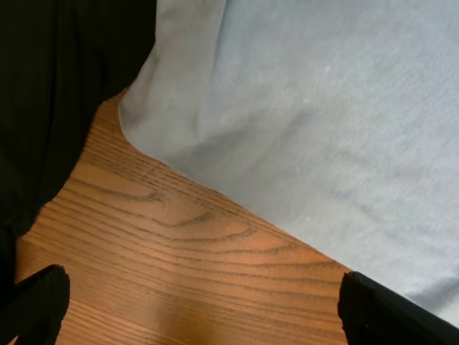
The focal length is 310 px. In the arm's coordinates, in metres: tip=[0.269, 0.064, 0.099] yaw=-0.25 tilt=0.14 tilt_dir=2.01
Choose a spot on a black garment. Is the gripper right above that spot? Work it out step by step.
Black garment: at (14, 65)
Spot straight below the gripper: (220, 167)
Offset right in the image ≈ -0.116 m
Offset up in the image ≈ 0.061 m
Image right, in the arm's axes = (cos(yaw), sin(yaw)) = (cos(-0.25), sin(-0.25)) = (0.969, -0.247)
Image up, in the arm's axes = (-sin(yaw), cos(yaw)) = (0.247, 0.969)
Move = offset right * image right + offset up * image up = -0.116 * (0.969, -0.247) + 0.061 * (0.247, 0.969) = (-0.097, 0.088) m
Target = tip + move = (0.269, 0.064) + (-0.097, 0.088) = (0.172, 0.152) m
Distance to move = sqrt((-0.097)^2 + 0.088^2) = 0.131 m
Lined up (within 0.02 m)? 0.131 >= 0.02, so no
